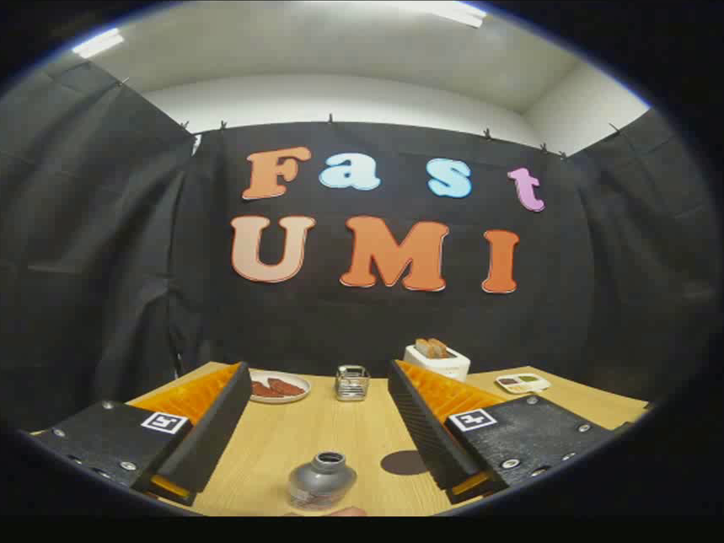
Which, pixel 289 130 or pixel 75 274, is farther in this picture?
pixel 289 130

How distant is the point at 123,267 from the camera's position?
76.4 cm

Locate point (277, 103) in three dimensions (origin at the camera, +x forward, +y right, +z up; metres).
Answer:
(1.217, -0.417, 1.083)

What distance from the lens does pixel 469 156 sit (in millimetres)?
1066

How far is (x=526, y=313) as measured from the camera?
100.3 centimetres

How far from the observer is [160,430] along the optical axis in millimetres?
60

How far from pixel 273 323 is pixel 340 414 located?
0.523 meters

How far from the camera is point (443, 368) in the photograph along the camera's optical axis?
0.663 meters

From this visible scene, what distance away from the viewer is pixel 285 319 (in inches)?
39.70

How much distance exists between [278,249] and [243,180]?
40.2 cm

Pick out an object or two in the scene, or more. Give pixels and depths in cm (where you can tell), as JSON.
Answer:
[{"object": "wooden table", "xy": [313, 436], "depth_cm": 49.3}, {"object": "grey bottle", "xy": [321, 480]}, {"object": "dark round coaster", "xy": [403, 462], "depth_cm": 39.3}, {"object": "small clear glass cup", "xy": [351, 382]}]

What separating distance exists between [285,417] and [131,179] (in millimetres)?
1125

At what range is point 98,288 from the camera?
0.647 m

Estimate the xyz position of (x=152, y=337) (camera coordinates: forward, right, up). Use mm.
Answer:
(869, -844, -324)

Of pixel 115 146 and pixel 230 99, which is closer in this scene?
pixel 115 146

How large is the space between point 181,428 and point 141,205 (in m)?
1.173

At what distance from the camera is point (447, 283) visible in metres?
1.018

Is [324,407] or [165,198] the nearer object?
[324,407]
